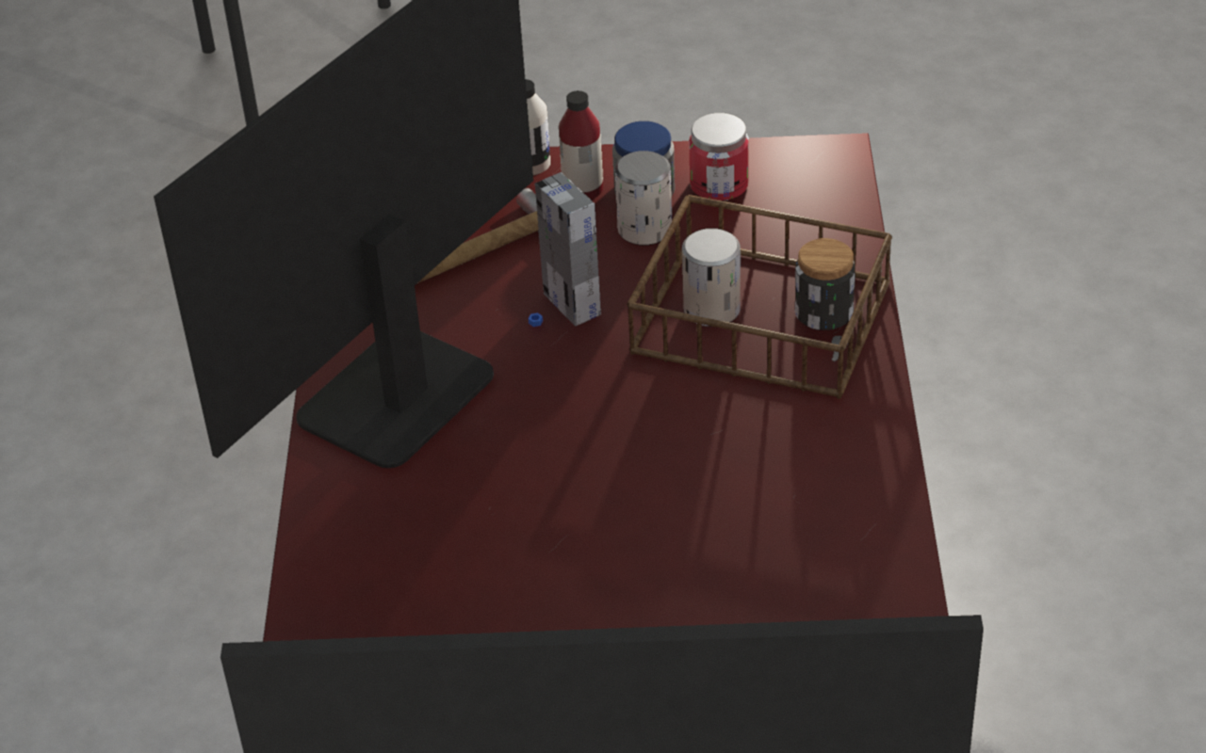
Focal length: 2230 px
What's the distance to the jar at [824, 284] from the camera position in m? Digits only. 2.82
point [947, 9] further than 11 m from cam No.
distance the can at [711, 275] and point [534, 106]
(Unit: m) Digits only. 0.42
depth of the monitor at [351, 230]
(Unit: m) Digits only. 2.60
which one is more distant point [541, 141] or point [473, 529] point [541, 141]
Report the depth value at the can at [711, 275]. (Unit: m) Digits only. 2.83
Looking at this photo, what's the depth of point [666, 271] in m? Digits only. 2.94
